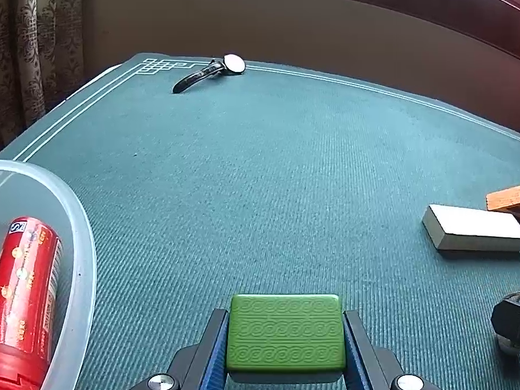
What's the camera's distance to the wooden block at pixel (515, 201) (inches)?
9.5 inches
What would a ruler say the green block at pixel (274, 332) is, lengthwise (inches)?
1.5 inches
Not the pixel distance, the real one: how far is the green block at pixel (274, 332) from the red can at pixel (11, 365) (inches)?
3.8 inches
